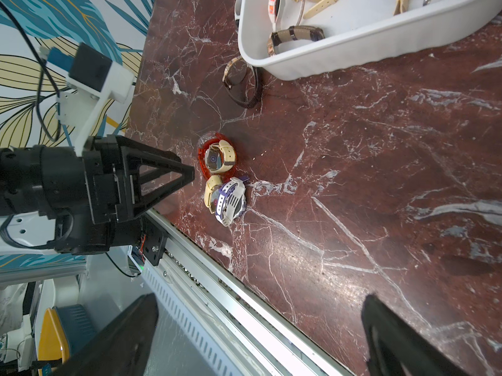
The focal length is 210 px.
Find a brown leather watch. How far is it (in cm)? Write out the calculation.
Pixel: (307, 33)
Opposite edges: (267, 46), (320, 28)
Size in pixels = sqrt((320 - 267)^2 + (46 - 28)^2) = 56 px
Actual size ≈ 6.2 cm
Distance from the camera = focal length * actual size / size in pixels = 210 * 6.2 / 56 = 23.2 cm
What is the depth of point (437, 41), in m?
0.179
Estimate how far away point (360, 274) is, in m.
0.212
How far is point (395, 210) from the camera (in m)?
0.199
